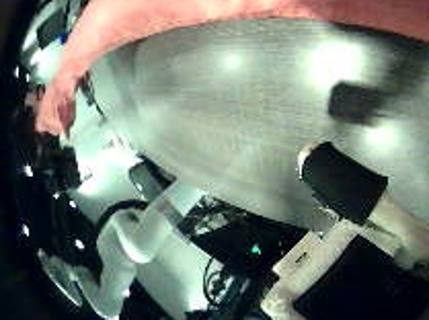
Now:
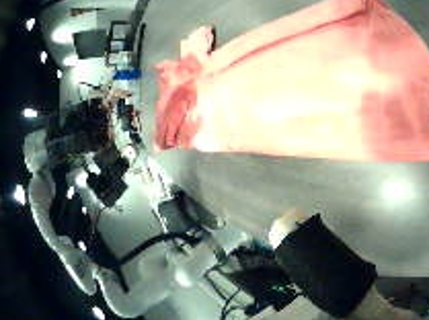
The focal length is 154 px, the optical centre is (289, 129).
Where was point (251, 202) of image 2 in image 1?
[173, 127]
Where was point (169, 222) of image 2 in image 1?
[144, 189]
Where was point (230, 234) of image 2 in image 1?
[183, 192]
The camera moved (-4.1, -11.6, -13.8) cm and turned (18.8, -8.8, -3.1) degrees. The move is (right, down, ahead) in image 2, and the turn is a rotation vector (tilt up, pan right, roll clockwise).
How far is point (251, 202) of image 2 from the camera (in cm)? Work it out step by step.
Same point in image 1: (173, 127)
Lens distortion: too large to triangulate
Estimated depth: about 33.1 cm
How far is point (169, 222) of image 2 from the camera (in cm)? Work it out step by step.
Same point in image 1: (144, 189)
Lens distortion: too large to triangulate
Estimated depth: about 122.8 cm
